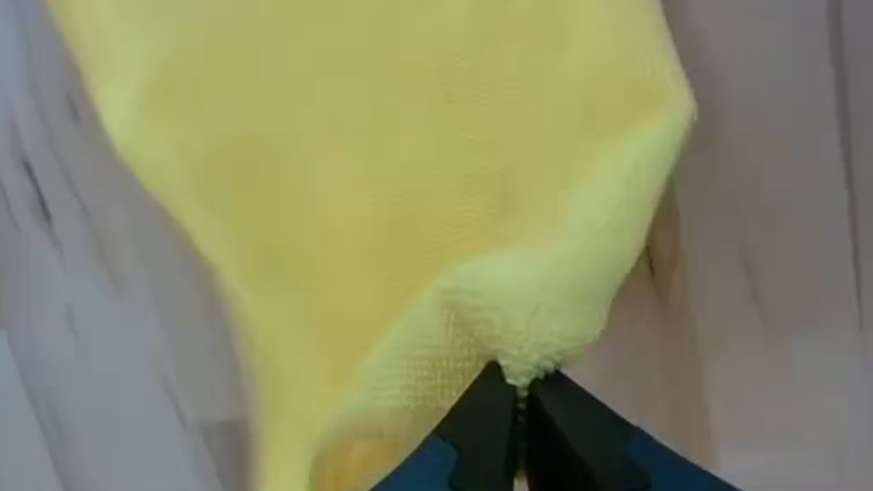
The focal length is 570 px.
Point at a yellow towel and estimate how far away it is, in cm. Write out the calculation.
Pixel: (395, 128)
Edge pixels: (189, 233), (667, 32)
Apparent size = √((667 − 189)² + (233 − 32)²) = 519 px
Physical size ≈ 16.6 cm
Distance = focal length × physical size / apparent size = 570 × 16.6 / 519 = 18.2 cm
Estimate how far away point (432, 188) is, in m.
0.18
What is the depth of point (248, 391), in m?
0.23
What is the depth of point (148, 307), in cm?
24.0
